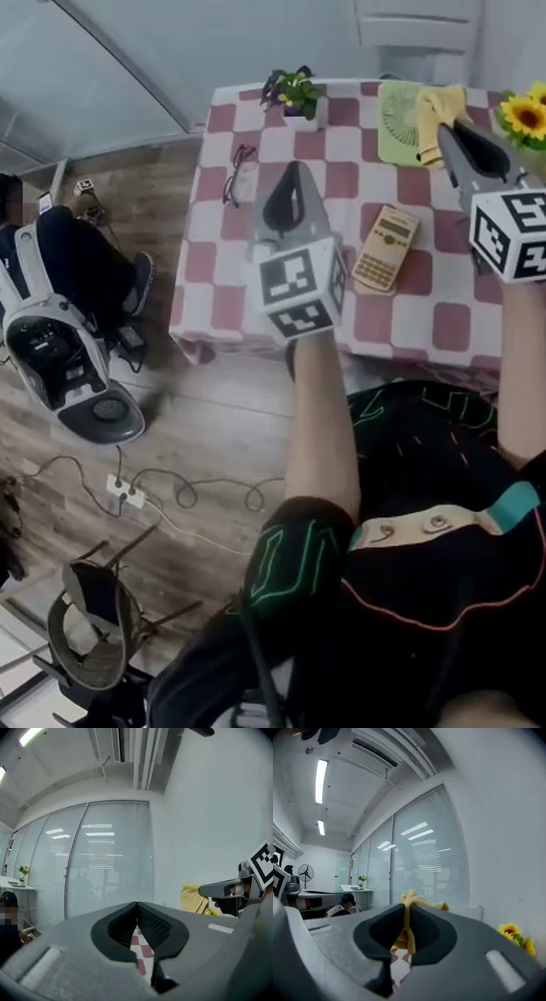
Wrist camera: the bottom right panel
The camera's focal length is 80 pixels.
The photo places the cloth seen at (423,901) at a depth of 0.11 m.
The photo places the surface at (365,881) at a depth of 2.01 m.
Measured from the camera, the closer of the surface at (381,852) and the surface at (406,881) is the surface at (406,881).
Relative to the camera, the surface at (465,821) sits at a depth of 0.64 m.
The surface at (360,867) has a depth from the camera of 2.49 m.
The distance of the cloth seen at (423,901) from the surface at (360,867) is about 2.92 m.
